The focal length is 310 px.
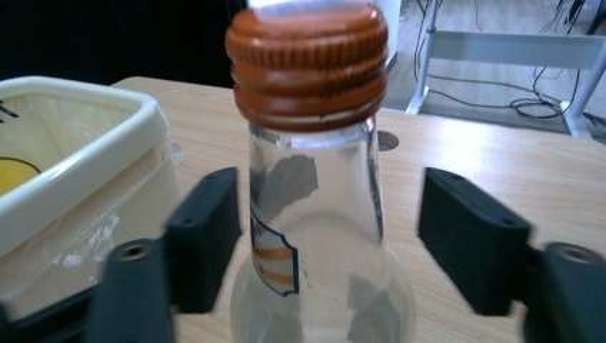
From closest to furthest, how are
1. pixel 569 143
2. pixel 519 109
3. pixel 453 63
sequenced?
pixel 569 143, pixel 519 109, pixel 453 63

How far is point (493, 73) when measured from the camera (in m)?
2.033

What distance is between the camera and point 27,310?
5.10 inches

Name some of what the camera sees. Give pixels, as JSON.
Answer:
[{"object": "bottle", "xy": [319, 215]}]

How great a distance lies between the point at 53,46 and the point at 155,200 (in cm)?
139.4

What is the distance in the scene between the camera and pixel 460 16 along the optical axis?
10.139 ft

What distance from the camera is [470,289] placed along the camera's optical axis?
0.075 meters

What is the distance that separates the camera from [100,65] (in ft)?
4.404

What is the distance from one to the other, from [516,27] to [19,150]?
11.101 feet

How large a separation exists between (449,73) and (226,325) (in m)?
2.273

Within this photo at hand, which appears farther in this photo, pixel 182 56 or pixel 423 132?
pixel 182 56

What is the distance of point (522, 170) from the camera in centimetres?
33.2

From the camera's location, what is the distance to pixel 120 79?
1436 millimetres

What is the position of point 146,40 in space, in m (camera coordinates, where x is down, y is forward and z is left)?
(-0.612, 1.448, 0.731)

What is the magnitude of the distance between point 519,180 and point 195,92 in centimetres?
51.4

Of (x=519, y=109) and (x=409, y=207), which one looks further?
(x=519, y=109)

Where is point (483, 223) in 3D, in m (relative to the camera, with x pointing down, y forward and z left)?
(0.012, 0.069, -0.040)

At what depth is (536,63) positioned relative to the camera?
1451mm
